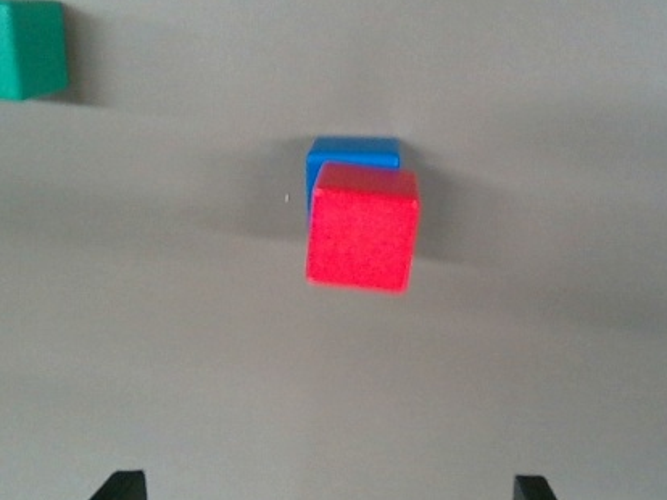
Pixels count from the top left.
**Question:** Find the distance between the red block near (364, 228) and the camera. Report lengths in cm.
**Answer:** Estimated at 29.0 cm.

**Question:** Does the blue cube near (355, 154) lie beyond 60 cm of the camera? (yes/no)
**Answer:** No

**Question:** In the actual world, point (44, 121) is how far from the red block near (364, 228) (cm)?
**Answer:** Approximately 22.7 cm.

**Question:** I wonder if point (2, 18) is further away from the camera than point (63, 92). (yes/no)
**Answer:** No

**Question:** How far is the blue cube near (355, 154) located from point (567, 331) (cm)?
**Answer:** Close to 19.1 cm.

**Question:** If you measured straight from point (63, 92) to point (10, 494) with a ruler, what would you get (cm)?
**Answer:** Around 33.2 cm.

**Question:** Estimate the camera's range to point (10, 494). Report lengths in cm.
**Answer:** Around 51.3 cm.

